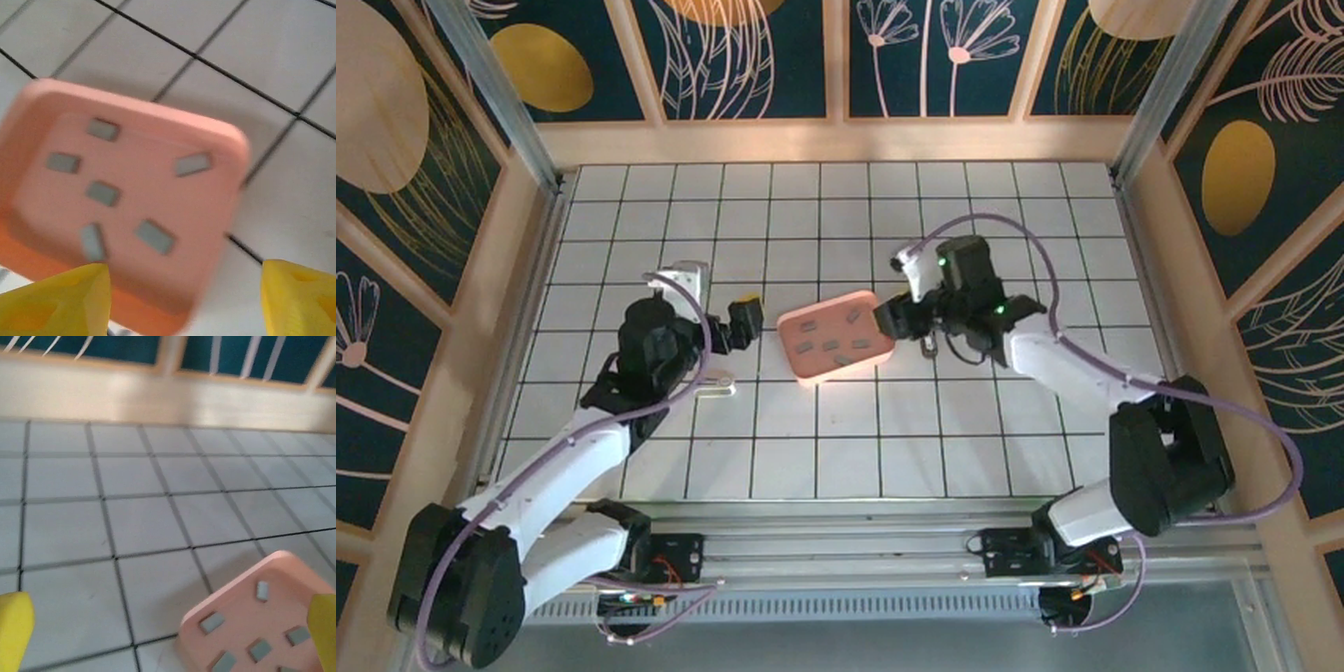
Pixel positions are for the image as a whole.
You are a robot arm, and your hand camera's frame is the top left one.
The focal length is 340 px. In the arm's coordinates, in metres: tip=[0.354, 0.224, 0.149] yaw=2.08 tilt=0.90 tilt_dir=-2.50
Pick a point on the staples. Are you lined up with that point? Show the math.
Staples: pixel (102, 194)
Where the gripper would land if it went straight down: (221, 295)
Offset right in the picture ≈ -0.083 m
Offset up in the picture ≈ 0.073 m
Picture right, in the arm's axes = (cos(yaw), sin(yaw)) = (cos(2.08), sin(2.08)) = (-0.487, 0.873)
Picture up, in the arm's axes = (-sin(yaw), cos(yaw)) = (-0.873, -0.487)
Move = offset right · picture right + offset up · picture up = -0.083 · (-0.487, 0.873) + 0.073 · (-0.873, -0.487) = (-0.023, -0.108) m
New position = tip + move = (0.354, 0.224) + (-0.023, -0.108) = (0.331, 0.116) m
Distance to move = √((-0.023)² + (-0.108)²) = 0.110 m
Lined up (within 0.02 m)? 0.110 ≥ 0.02, so no
